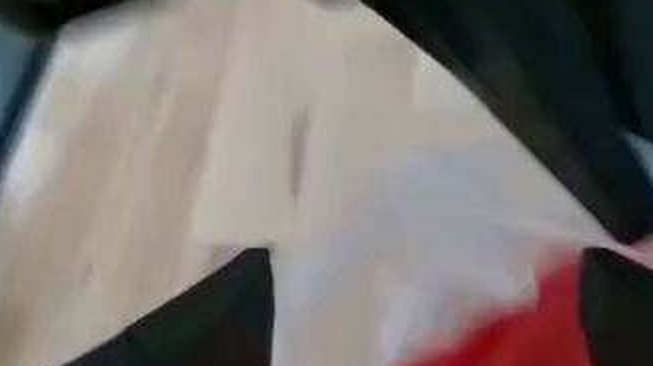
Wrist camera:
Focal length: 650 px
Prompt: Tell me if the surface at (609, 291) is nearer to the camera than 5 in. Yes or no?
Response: yes

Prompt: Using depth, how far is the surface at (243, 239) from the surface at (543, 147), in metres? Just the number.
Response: 0.17

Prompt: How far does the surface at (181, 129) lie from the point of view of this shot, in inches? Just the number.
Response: 12

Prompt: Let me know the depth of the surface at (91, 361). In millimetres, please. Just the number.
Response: 69

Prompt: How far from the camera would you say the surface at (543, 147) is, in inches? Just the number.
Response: 4

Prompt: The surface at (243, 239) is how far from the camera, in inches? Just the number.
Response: 10

